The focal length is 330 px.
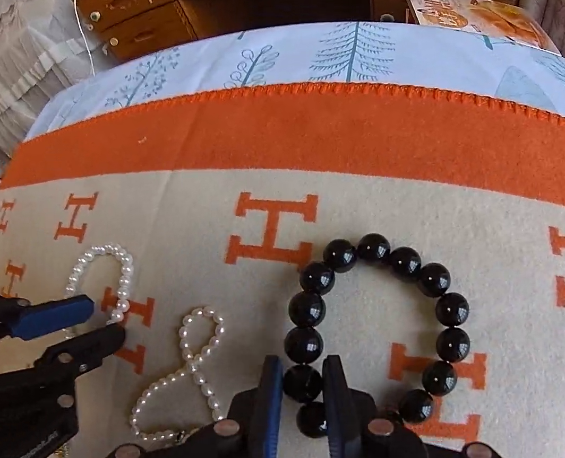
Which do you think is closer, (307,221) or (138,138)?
(307,221)

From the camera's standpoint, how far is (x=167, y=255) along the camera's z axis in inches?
7.21

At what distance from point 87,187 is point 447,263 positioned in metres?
0.267

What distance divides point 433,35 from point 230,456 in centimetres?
30.7

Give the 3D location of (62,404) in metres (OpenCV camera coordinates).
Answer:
(-0.091, 0.066, 0.095)

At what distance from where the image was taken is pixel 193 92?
25.2cm

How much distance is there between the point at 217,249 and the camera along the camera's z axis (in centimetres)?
17.5

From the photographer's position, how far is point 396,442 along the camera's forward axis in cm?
6.1

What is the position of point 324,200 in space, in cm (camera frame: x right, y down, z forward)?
(2.2, -1.5, 17.1)

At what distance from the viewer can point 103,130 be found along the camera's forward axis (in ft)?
0.888

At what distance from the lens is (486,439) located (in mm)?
99

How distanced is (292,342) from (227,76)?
0.721 ft

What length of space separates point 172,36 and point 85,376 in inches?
38.10

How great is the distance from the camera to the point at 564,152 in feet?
0.480

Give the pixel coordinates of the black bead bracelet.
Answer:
(452, 310)

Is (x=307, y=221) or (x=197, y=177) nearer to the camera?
(x=307, y=221)

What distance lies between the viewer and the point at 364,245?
0.144 metres

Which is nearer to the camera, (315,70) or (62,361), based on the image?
(62,361)

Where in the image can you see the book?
[480, 15]
